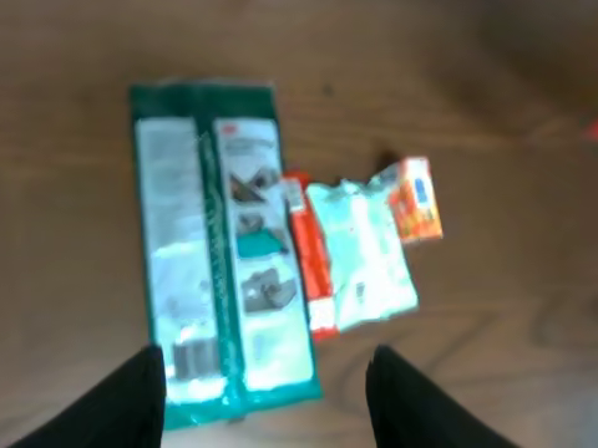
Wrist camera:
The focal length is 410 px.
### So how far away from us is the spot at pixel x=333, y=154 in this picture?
41.7 centimetres

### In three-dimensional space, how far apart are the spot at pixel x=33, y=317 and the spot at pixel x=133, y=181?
13.7 centimetres

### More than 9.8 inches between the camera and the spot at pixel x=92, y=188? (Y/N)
Y

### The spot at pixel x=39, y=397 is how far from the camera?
29.0 centimetres

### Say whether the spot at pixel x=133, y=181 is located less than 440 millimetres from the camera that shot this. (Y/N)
Y

